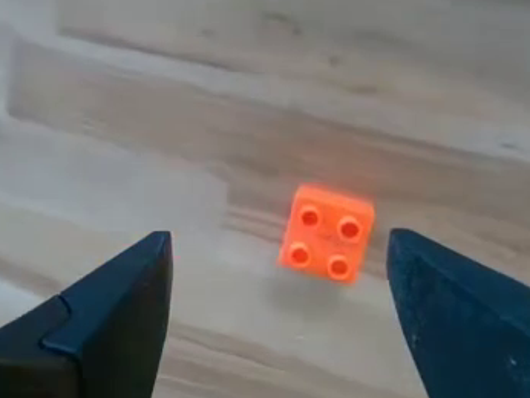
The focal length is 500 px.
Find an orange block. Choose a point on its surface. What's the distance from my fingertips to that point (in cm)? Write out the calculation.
Where the fingertips would meet: pixel (288, 250), depth ≈ 10.9 cm
Orange block: pixel (330, 224), depth ≈ 20.1 cm
Ahead = object depth − fingertip depth = 20.1 − 10.9 = 9.2 cm
Right of the fingertips ≈ 2.6 cm
Down from the fingertips ≈ 0.5 cm
Total distance = √(ahead² + right² + down²) = √(9.2² + 2.6² + 0.5²) = 9.6 cm
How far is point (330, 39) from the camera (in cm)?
21.0
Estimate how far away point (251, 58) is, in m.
0.22
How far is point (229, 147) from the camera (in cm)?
22.6
